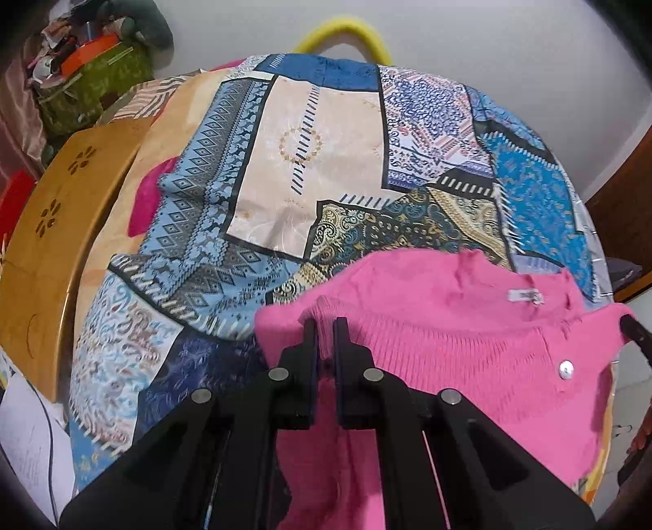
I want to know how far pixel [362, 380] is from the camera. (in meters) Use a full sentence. The depth of pixel [362, 380] is 0.077 m.
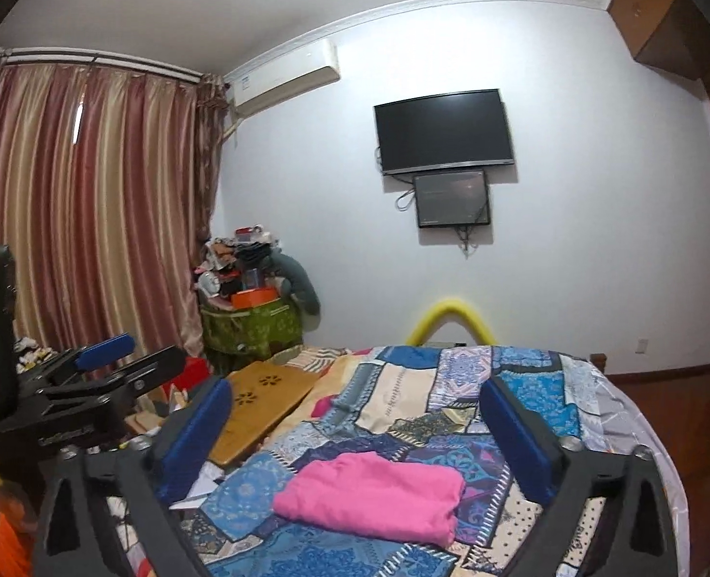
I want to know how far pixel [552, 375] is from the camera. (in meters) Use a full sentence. The depth of pixel [552, 375] is 0.657 m.
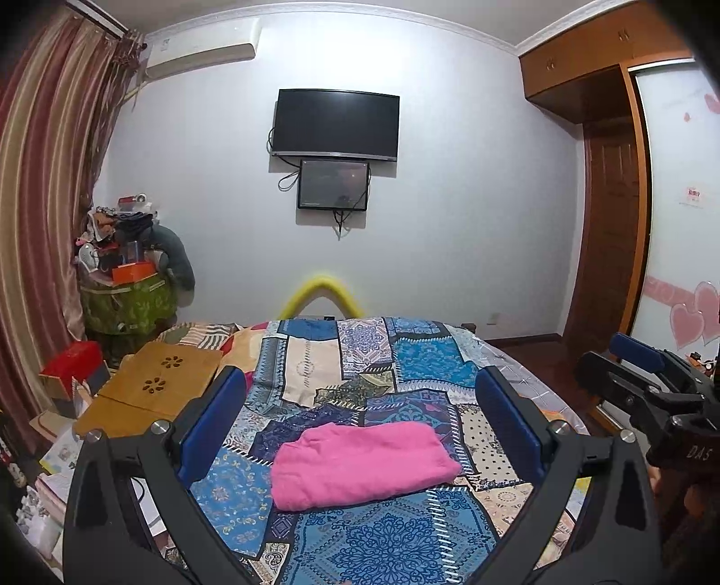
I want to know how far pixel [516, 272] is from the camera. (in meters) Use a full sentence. The depth of pixel [516, 272] is 1.876 m.
